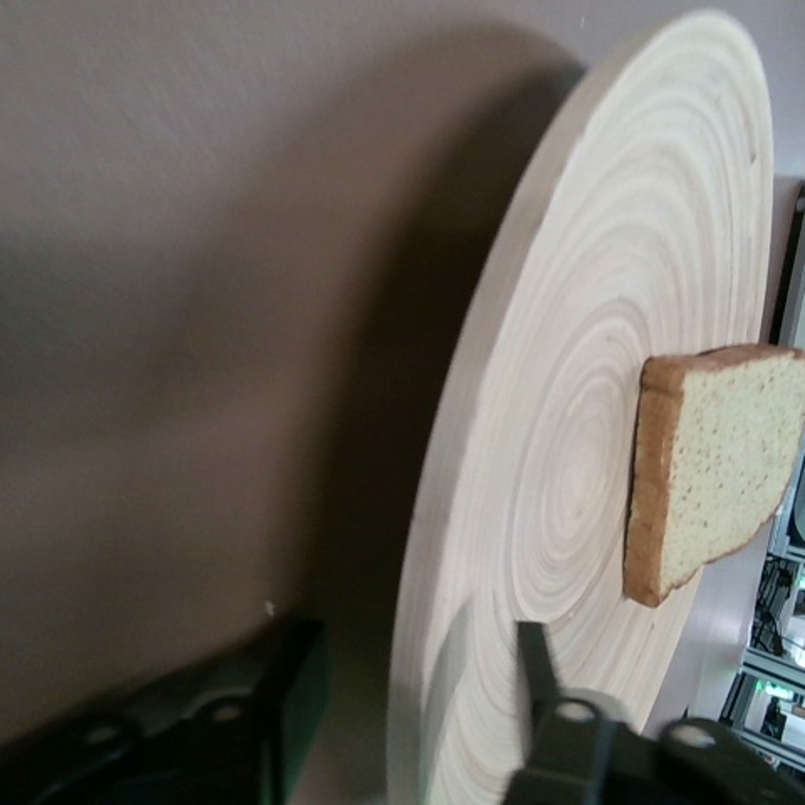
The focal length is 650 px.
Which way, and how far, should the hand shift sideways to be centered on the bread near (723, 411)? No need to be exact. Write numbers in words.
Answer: right by five inches
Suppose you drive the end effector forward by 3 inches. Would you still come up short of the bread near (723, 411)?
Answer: yes
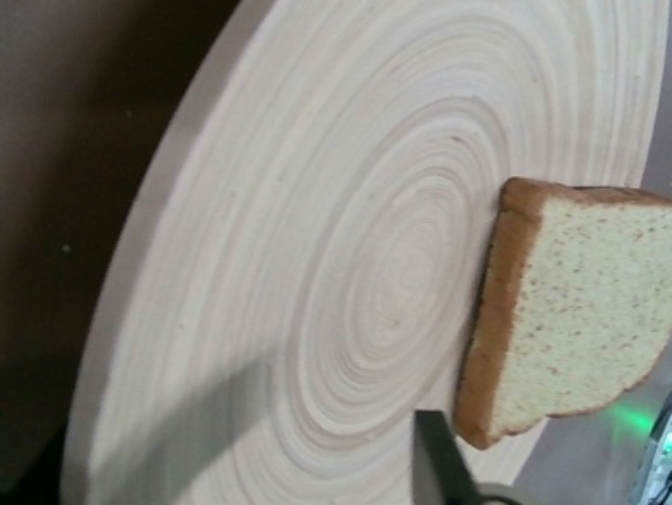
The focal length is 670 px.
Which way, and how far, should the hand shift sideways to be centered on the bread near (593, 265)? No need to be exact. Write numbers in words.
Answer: right by five inches
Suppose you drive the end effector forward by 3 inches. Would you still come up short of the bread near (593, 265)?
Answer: yes
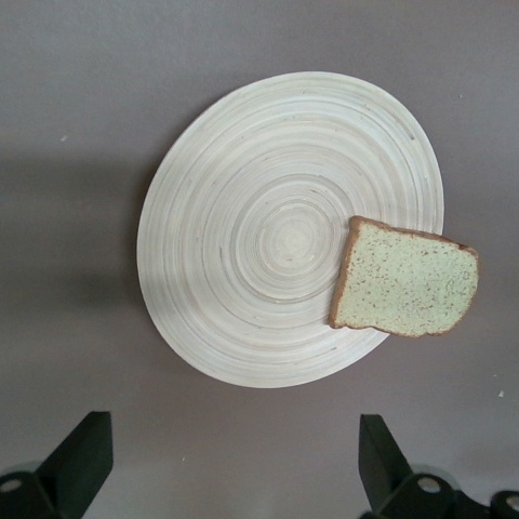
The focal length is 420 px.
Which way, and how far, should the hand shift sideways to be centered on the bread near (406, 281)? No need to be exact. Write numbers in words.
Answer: right by six inches
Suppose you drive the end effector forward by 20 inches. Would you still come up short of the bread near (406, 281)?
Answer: no
